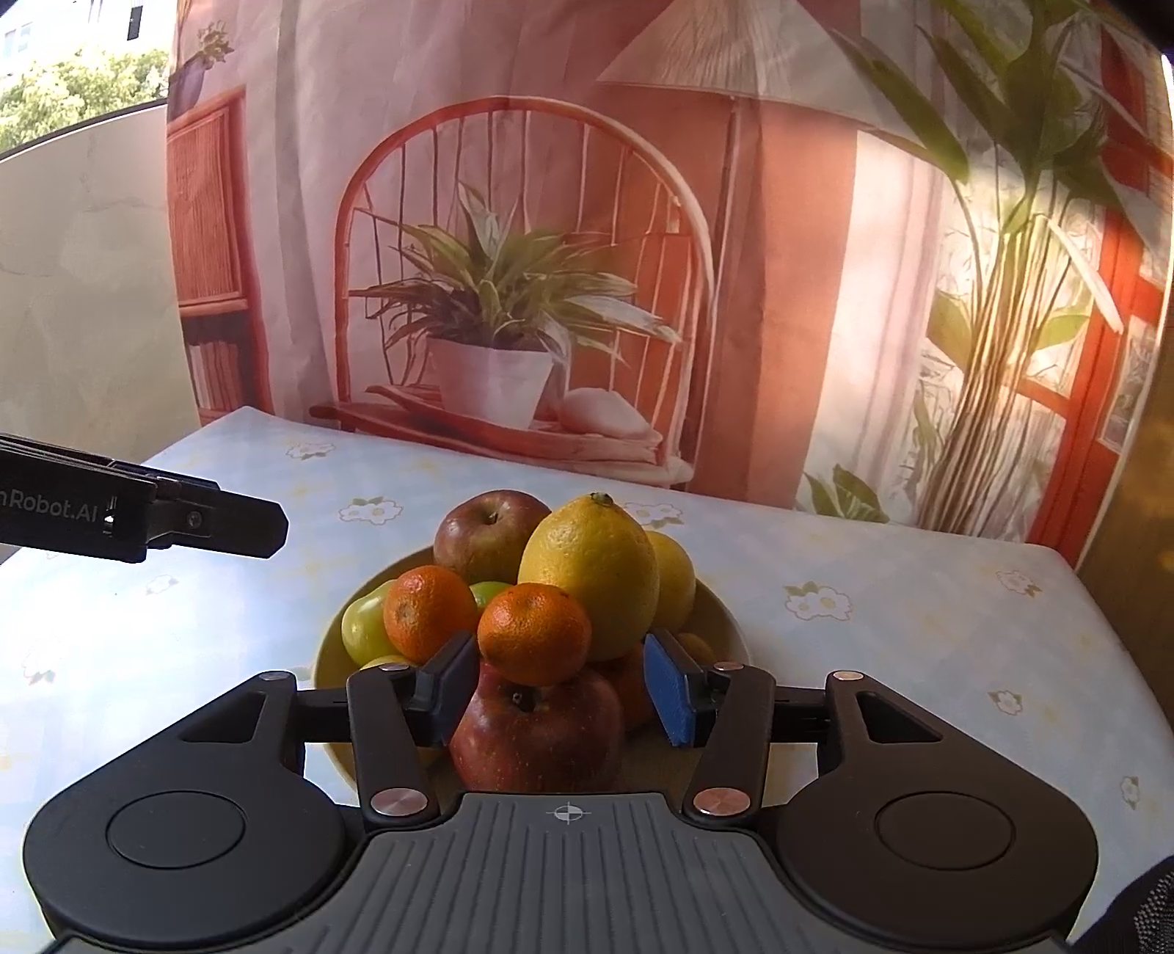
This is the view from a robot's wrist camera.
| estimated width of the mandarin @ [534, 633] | 3.6cm |
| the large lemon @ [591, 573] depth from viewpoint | 18.5cm |
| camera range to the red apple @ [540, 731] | 16.0cm |
